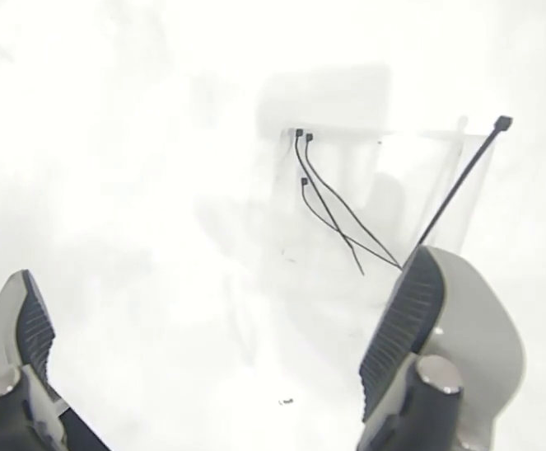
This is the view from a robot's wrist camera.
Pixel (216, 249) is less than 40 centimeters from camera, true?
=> Yes
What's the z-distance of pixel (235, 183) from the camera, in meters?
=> 0.243 meters from the camera.
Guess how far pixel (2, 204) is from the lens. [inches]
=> Depth: 11.6 inches.
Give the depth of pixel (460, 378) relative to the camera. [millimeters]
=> 80 millimeters from the camera.
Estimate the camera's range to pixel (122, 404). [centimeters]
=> Somewhere near 31.9 centimeters.
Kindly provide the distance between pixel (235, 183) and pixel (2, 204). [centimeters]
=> That's roughly 22.4 centimeters.
